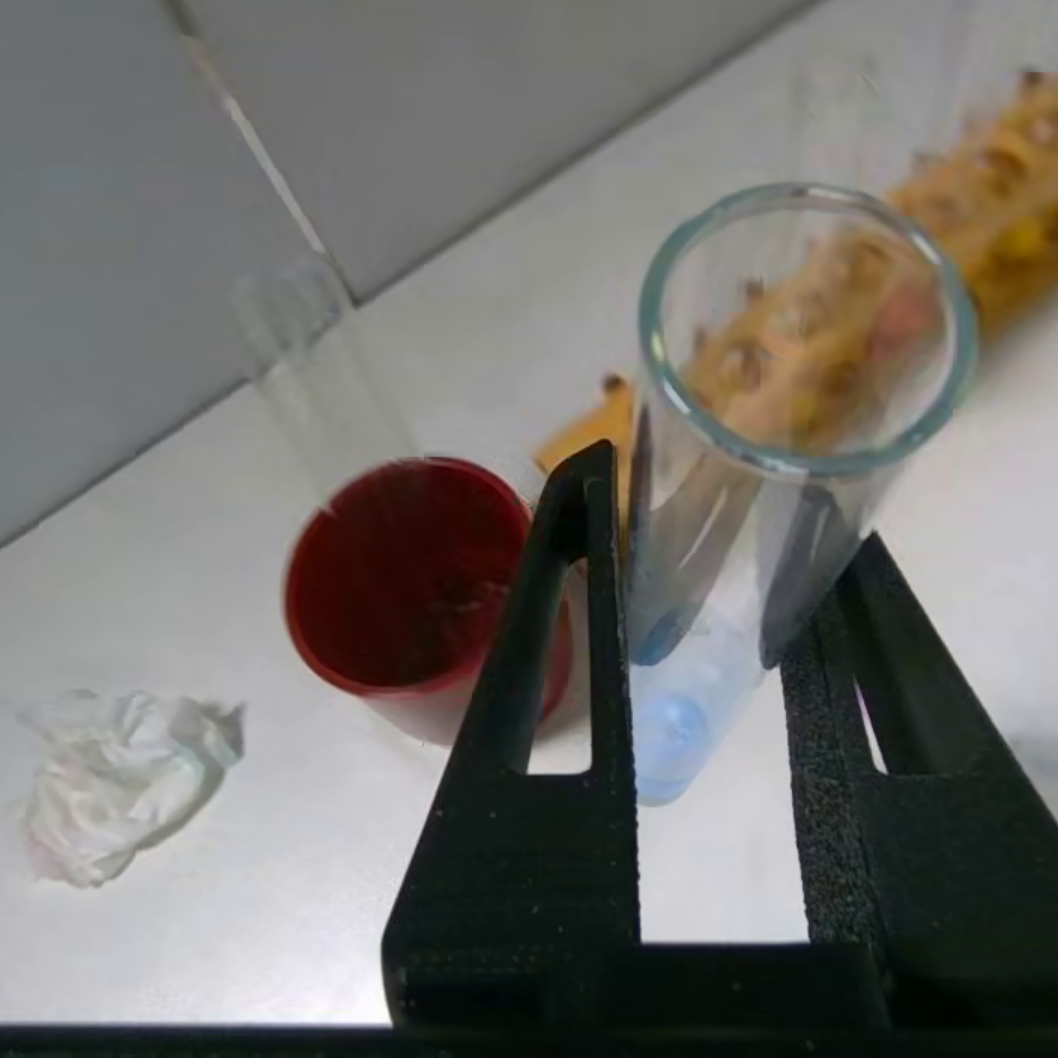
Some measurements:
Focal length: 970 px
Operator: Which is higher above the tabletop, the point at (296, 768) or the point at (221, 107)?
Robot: The point at (221, 107).
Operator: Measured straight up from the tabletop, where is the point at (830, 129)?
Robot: About 0.0 cm.
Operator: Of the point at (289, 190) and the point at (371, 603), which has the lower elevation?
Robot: The point at (371, 603).
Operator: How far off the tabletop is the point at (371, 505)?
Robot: About 8.2 cm.
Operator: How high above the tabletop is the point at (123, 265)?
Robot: About 9.1 cm.
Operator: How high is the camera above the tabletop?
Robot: About 35.2 cm.
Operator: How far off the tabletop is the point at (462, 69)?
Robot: About 8.4 cm.
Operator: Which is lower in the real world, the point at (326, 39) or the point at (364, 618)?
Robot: The point at (364, 618).
